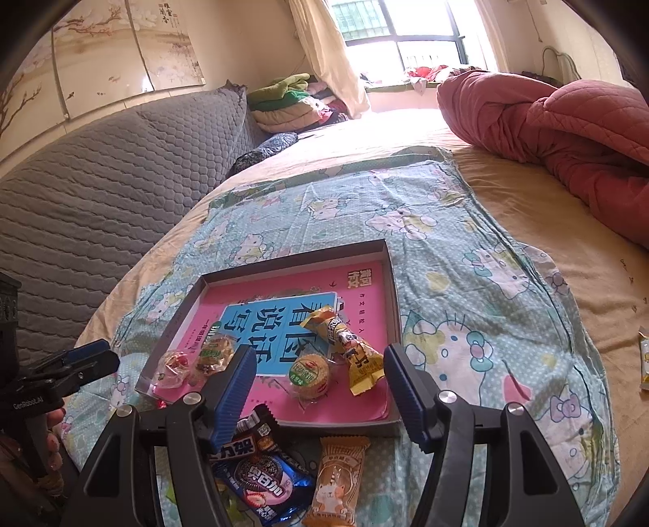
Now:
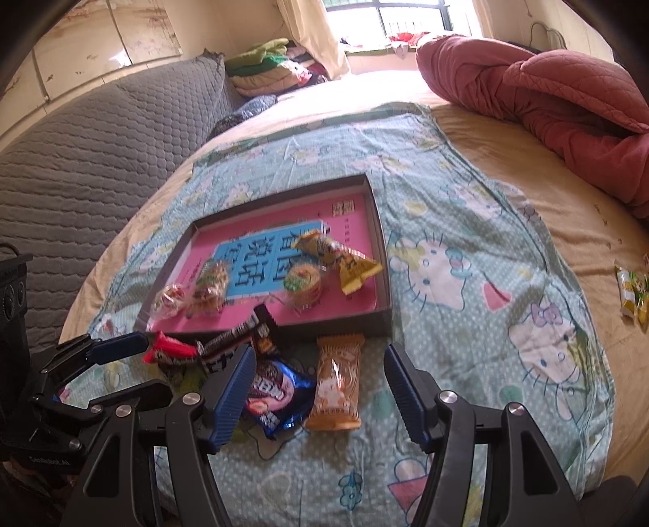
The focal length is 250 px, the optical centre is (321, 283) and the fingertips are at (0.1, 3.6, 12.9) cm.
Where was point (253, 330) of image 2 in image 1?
[253, 429]
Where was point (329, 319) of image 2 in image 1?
[333, 426]
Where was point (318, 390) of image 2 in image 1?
[316, 495]
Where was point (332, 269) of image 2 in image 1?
[342, 362]
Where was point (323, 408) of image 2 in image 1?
[320, 512]
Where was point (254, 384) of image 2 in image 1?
[253, 476]
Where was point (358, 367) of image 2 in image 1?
[360, 472]
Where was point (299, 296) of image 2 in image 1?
[305, 391]
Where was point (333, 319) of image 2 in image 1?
[338, 426]
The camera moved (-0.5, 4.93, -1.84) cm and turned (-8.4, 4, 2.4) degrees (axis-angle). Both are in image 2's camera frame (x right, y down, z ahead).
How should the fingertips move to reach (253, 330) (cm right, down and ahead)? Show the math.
Same point in image 1: (253, 429)
Lens distortion: too large to triangulate
Estimated depth: about 18.4 cm
Right of the camera: about -5.2 cm
Down from the camera: about 3.5 cm
From the fingertips = (right, down, depth) - fingertips = (-5.2, 3.5, 18.4) - (0.1, 3.6, 12.9) = (-5.3, -0.1, 5.5) cm
Between the fingers? no
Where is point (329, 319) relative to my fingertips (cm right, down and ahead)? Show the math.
Same point in image 1: (333, 426)
Lens distortion: too large to triangulate
Estimated depth: about 18.4 cm
Right of the camera = (x - centre x) * depth / focal length = (329 - 321) * 18.4 / 250 = 0.6 cm
Down from the camera = (y - centre y) * depth / focal length = (319 - 283) * 18.4 / 250 = 2.6 cm
From the fingertips = (right, down, depth) - fingertips = (0.6, 2.6, 18.4) - (0.1, 3.6, 12.9) = (0.5, -1.0, 5.5) cm
Between the fingers? no
